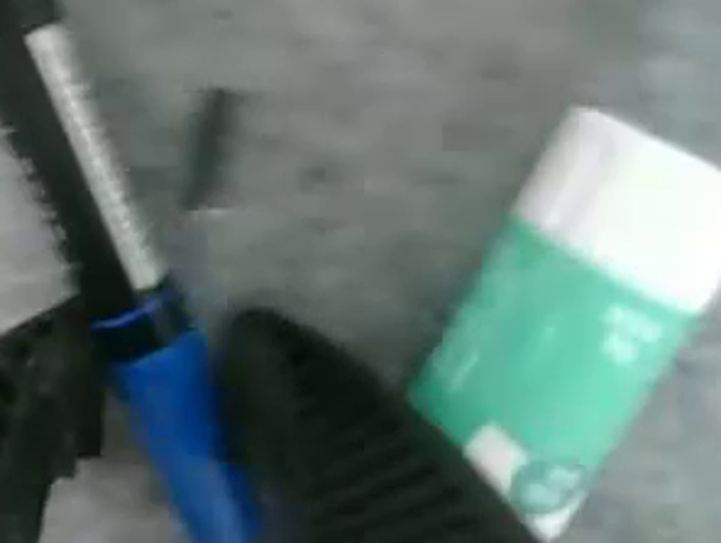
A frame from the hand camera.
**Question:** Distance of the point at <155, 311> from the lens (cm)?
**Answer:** 11.7 centimetres

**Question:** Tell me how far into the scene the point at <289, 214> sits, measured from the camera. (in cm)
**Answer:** 11.6 centimetres

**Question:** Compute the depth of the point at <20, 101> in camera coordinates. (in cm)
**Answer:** 10.6 centimetres

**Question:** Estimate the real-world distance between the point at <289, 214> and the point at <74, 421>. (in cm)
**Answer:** 3.1 centimetres

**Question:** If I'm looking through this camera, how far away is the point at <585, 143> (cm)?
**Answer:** 11.2 centimetres

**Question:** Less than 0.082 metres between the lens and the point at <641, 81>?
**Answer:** No

